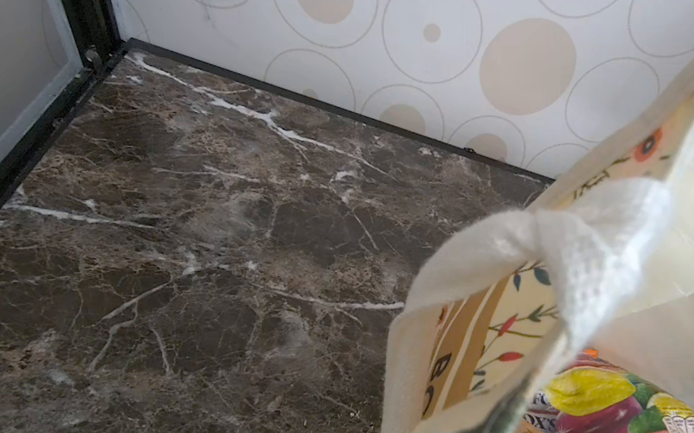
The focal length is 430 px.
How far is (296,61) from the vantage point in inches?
20.01

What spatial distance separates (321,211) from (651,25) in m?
0.375

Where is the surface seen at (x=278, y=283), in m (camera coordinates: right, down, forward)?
(-0.052, 0.052, 0.360)

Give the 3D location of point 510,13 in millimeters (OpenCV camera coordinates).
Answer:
(167, -190, 425)

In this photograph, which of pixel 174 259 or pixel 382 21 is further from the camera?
pixel 382 21

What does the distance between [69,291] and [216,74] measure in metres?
0.256

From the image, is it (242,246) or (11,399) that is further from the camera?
(242,246)

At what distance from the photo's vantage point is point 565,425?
19.2 centimetres

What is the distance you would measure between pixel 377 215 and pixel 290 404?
185 mm

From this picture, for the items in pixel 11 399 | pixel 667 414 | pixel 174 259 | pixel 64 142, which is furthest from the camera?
pixel 64 142

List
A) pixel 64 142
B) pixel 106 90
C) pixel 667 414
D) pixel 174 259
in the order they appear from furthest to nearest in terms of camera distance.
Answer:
pixel 106 90, pixel 64 142, pixel 174 259, pixel 667 414

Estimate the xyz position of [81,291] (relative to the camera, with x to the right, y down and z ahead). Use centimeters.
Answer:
(-17.7, 5.1, 33.4)

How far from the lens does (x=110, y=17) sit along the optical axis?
506 mm

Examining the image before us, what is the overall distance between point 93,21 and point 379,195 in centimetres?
31.9

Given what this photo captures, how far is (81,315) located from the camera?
0.324m

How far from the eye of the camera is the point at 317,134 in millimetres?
470

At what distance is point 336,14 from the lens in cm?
46.5

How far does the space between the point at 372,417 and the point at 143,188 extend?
255 millimetres

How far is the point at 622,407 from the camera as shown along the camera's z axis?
19.0cm

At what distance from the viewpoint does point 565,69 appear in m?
0.449

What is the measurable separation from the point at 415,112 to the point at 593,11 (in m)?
0.212

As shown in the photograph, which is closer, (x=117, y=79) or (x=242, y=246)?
(x=242, y=246)

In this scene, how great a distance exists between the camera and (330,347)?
1.093 feet
